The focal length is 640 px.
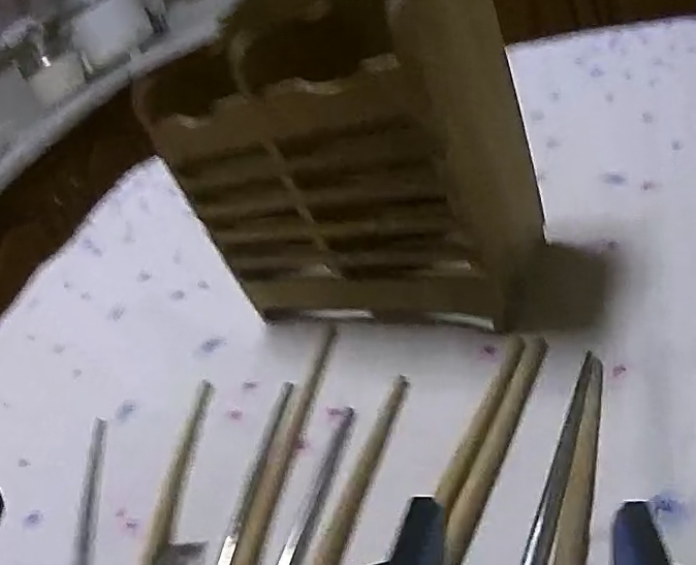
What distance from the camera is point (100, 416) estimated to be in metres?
0.329

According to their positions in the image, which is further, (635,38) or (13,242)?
(13,242)

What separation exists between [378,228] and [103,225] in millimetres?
441

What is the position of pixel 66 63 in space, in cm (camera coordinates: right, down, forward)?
(-80.5, -59.9, 156.3)

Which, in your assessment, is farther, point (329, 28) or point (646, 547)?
point (329, 28)

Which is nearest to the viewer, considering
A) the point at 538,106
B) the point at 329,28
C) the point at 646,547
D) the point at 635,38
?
the point at 646,547

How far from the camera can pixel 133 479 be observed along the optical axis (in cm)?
27.5

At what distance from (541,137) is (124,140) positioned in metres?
1.334

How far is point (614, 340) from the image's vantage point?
0.215 metres

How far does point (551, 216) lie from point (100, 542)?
0.851 feet

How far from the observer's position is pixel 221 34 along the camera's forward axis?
0.961 ft

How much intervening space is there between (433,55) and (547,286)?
112 millimetres

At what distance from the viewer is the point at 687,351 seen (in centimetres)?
19.5

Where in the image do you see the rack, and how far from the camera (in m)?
[346,161], 0.231 m

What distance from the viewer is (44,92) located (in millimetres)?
1560

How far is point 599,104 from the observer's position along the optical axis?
0.377 m

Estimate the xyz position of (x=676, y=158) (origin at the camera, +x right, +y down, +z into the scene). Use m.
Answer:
(0.165, -0.068, 0.293)

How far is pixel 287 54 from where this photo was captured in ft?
0.783
